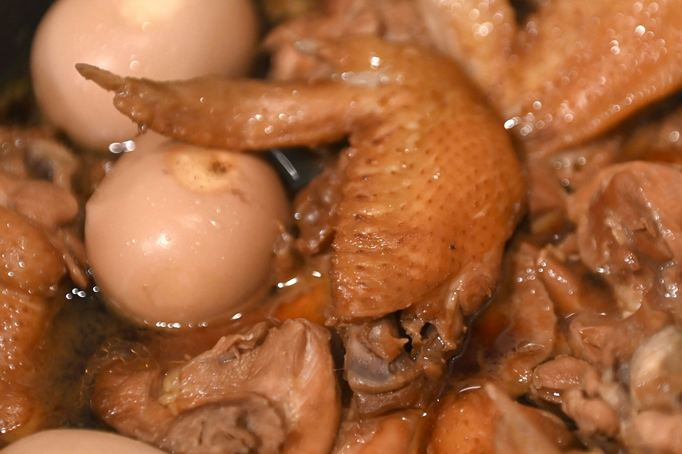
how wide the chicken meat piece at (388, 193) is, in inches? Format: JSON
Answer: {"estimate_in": 1.9}
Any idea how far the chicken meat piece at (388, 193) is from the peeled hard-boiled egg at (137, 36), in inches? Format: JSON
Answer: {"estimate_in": 2.8}
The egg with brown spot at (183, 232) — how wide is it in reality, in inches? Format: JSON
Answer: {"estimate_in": 1.7}
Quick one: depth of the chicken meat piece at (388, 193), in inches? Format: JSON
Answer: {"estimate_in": 10.5}
